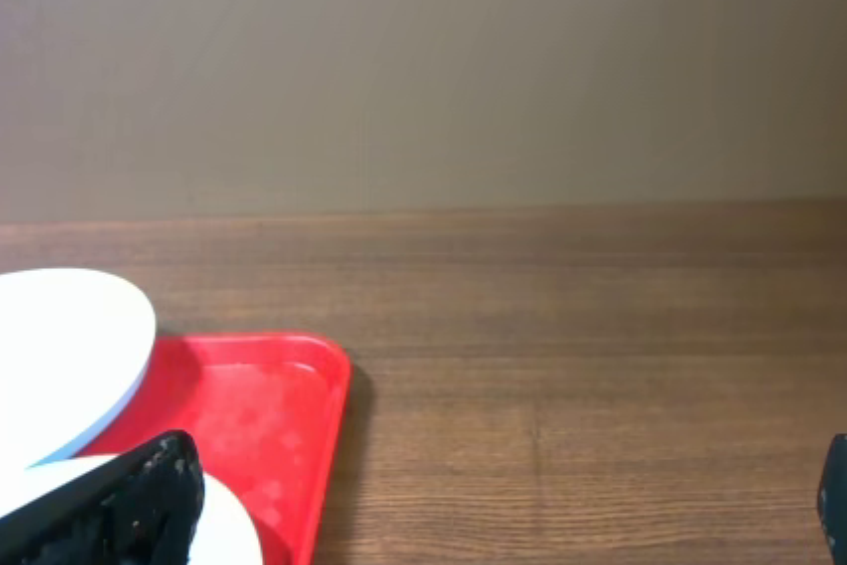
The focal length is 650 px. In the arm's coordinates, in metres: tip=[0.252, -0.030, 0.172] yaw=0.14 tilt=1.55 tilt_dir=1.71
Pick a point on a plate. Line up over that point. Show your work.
Plate: at (0, 349)
Where the gripper would land: below the picture
Gap right in the picture ≈ -0.317 m
Gap up in the picture ≈ 0.254 m
Picture right, in the arm's axes = (cos(yaw), sin(yaw)) = (cos(0.14), sin(0.14)) = (0.990, 0.140)
Picture up, in the arm's axes = (-sin(yaw), cos(yaw)) = (-0.140, 0.990)
Move = gap right × picture right + gap up × picture up = -0.317 × (0.990, 0.140) + 0.254 × (-0.140, 0.990) = (-0.349, 0.207) m
Target = tip + move = (0.252, -0.030) + (-0.349, 0.207) = (-0.097, 0.177) m
Length of the move = √((-0.349)² + 0.207²) = 0.406 m
Lined up before moving (within 0.02 m)? 0.406 ≥ 0.02, so no
